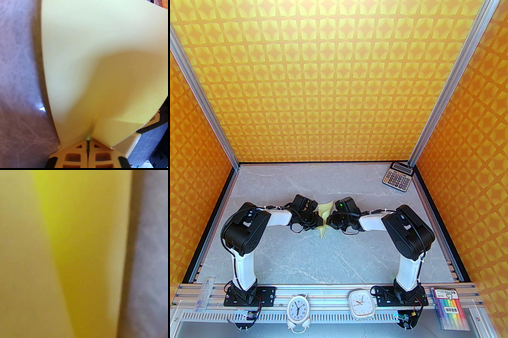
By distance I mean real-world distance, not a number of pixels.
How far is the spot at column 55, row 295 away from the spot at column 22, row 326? 1.2 cm
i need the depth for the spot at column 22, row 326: 6.7 cm
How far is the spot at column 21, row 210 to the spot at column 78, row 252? 1.9 cm
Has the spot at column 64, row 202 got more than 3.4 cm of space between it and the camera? Yes
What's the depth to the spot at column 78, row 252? 6.8 cm
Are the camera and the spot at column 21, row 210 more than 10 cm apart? No
